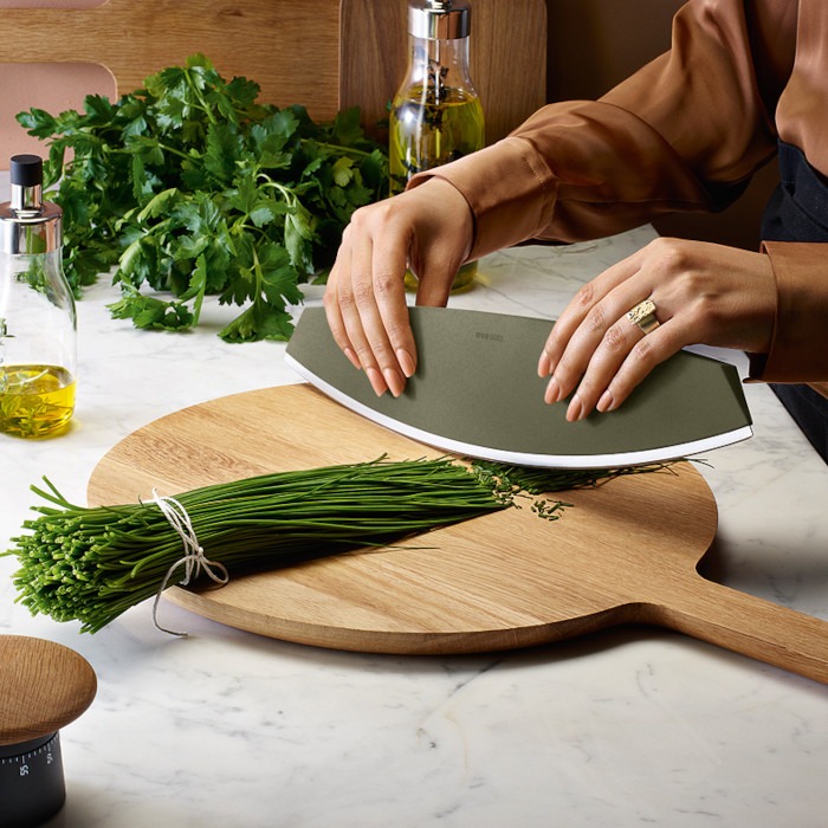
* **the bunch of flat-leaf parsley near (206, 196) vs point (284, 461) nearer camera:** Point (284, 461).
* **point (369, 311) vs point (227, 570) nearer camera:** Point (227, 570).
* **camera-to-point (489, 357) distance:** 115.3 cm.
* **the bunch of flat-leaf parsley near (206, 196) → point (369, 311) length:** 29.5 cm.
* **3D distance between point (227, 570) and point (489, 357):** 22.6 cm.
